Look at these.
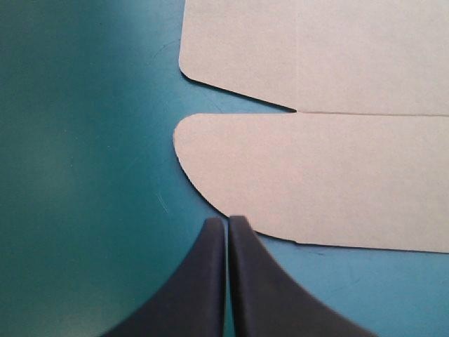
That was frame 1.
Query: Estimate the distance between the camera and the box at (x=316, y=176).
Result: 24.8 centimeters
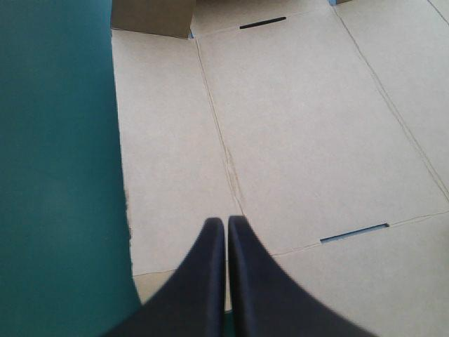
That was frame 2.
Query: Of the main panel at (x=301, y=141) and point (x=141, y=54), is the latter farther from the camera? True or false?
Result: true
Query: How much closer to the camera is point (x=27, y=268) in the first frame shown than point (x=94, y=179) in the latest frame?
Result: 11.6 centimeters
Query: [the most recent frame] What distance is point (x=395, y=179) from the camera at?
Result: 31.8 centimeters
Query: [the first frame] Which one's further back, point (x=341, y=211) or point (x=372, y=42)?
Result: point (x=372, y=42)
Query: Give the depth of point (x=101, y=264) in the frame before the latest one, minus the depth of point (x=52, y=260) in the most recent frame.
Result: -8.2 centimeters
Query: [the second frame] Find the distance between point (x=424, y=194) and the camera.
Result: 30.9 centimeters
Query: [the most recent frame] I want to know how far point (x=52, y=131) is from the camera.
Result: 38.6 centimeters
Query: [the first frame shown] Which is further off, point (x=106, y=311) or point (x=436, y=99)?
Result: point (x=436, y=99)
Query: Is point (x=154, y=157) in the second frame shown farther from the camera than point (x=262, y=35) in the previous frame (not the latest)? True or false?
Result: true
